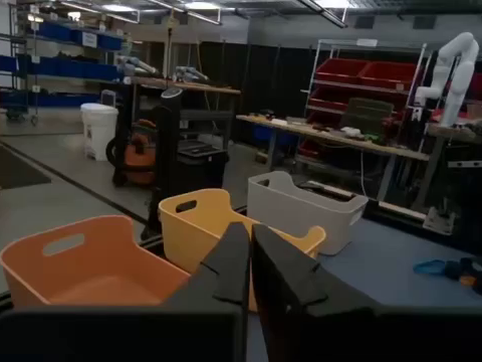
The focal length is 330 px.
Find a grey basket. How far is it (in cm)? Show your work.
Location: (287, 207)
Edge pixels: (248, 195), (351, 227)
Span in the image = √((351 - 248)² + (227 - 195)²) = 108 px
Real span ≈ 18.1 cm
Depth = focal length · real span / span in the image = 330 · 18.1 / 108 = 55.3 cm
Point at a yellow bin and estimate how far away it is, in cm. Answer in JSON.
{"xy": [196, 212], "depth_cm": 51.1}
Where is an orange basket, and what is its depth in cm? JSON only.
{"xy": [77, 264], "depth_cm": 36.2}
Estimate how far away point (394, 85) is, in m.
3.051
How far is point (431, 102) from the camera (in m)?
2.360
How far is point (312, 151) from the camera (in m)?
3.484
